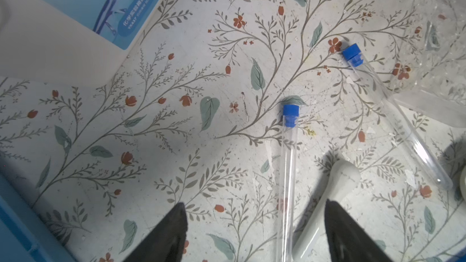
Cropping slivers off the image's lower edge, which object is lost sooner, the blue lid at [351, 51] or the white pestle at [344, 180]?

the white pestle

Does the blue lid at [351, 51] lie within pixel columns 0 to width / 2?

no

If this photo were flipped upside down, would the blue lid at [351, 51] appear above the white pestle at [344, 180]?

no

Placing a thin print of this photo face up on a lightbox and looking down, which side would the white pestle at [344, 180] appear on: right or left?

right

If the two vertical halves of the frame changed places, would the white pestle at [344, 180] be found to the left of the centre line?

yes

